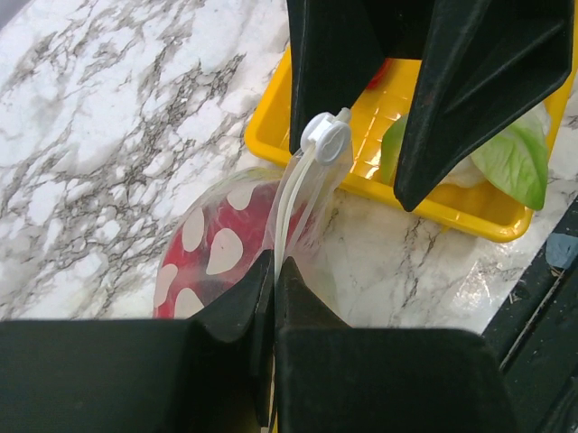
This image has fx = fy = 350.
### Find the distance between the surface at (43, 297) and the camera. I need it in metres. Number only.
0.382

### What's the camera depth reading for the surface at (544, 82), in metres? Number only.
0.131

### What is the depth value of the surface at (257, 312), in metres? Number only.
0.085

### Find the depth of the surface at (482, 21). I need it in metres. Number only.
0.104

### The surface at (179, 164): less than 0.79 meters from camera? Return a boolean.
True

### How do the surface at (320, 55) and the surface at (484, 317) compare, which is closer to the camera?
surface at (320, 55)

